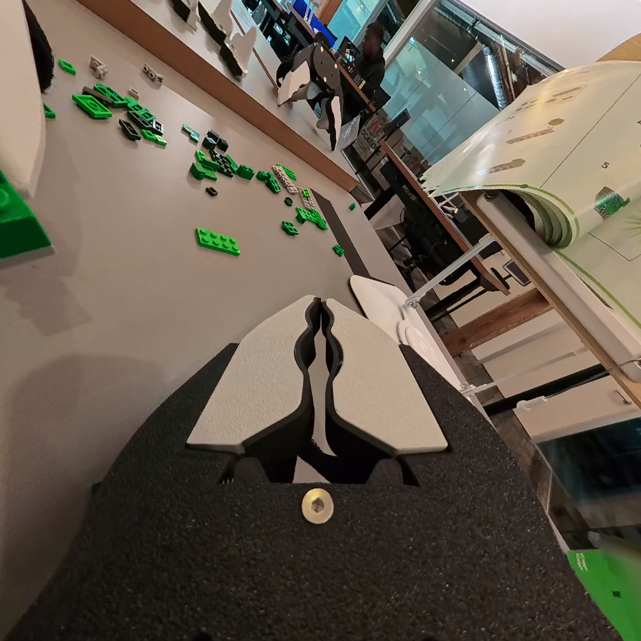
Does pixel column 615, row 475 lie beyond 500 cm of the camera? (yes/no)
no

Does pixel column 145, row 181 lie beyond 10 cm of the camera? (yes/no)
yes

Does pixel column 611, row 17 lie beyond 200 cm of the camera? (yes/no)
yes

